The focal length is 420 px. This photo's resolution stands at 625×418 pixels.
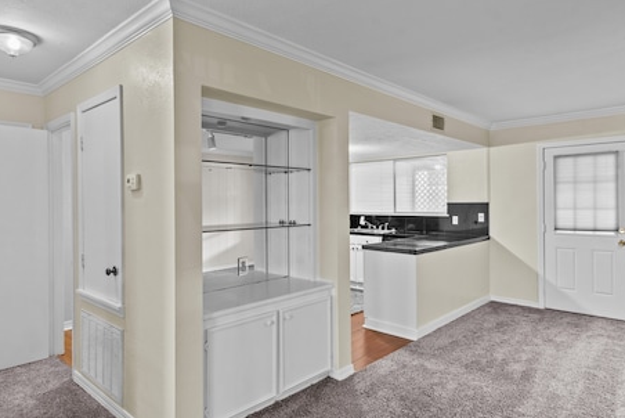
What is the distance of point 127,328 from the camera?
256cm

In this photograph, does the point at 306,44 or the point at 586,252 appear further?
the point at 586,252

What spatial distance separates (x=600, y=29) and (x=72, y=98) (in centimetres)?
365

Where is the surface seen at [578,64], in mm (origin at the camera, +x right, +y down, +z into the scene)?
(2023, -1108, 3372)

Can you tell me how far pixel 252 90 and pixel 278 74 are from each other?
0.27 meters

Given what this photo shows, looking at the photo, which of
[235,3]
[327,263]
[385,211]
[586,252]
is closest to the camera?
[235,3]

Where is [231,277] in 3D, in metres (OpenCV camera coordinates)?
(-0.61, 0.51, 3.09)

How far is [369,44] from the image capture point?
2.84m

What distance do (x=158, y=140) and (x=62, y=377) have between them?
2217 millimetres

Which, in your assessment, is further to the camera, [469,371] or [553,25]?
[469,371]

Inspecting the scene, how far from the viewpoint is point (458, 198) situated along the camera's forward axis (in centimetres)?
605

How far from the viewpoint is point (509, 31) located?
2682mm

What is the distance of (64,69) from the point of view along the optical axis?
10.1ft

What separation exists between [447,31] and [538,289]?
160 inches

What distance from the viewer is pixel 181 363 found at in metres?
2.21

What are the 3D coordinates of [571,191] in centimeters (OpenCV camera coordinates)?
(309, -21, 531)

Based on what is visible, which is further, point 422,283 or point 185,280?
point 422,283

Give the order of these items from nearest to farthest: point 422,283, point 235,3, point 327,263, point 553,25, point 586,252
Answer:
point 235,3, point 553,25, point 327,263, point 422,283, point 586,252

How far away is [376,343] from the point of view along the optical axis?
13.6ft

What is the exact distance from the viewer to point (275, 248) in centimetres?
343

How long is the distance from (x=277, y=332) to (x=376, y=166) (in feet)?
15.6

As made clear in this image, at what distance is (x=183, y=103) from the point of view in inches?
86.6

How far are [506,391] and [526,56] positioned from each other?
2423mm
